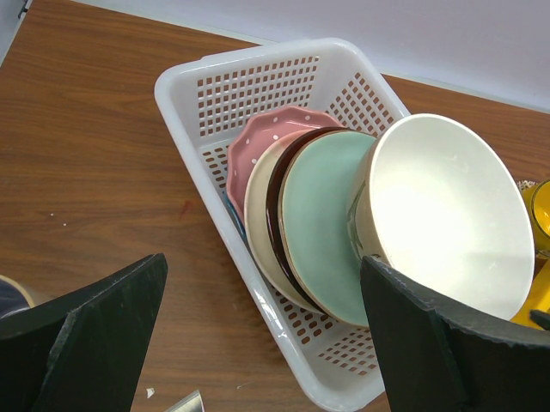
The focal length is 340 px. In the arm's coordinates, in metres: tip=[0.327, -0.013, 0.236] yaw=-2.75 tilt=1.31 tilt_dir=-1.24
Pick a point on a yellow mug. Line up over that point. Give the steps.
Yellow mug: at (535, 196)
Going straight down, the gripper lands at: (217, 326)
Offset right in the image ≈ 0.366 m
Offset up in the image ≈ 0.151 m
Image right, in the arm's axes = (cos(yaw), sin(yaw)) = (cos(-2.75), sin(-2.75)) = (-0.924, -0.382)
Image up, in the arm's axes = (-sin(yaw), cos(yaw)) = (0.382, -0.924)
Move = offset right × image right + offset up × image up = 0.366 × (-0.924, -0.382) + 0.151 × (0.382, -0.924) = (-0.281, -0.279) m
New position = tip + move = (0.327, -0.013) + (-0.281, -0.279) = (0.046, -0.292) m
Distance to move = √((-0.281)² + (-0.279)²) = 0.396 m
Lined up before the move (within 0.02 m)? 0.396 ≥ 0.02, so no
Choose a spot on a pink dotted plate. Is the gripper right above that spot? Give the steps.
Pink dotted plate: at (264, 128)
Going straight down, the gripper lands at: (217, 326)
Offset right in the image ≈ 0.032 m
Offset up in the image ≈ 0.218 m
Image right, in the arm's axes = (cos(yaw), sin(yaw)) = (cos(-2.75), sin(-2.75)) = (-0.924, -0.382)
Image up, in the arm's axes = (-sin(yaw), cos(yaw)) = (0.382, -0.924)
Move = offset right × image right + offset up × image up = 0.032 × (-0.924, -0.382) + 0.218 × (0.382, -0.924) = (0.054, -0.214) m
New position = tip + move = (0.327, -0.013) + (0.054, -0.214) = (0.381, -0.227) m
Distance to move = √(0.054² + (-0.214)²) = 0.221 m
Lined up (within 0.02 m)? 0.221 ≥ 0.02, so no
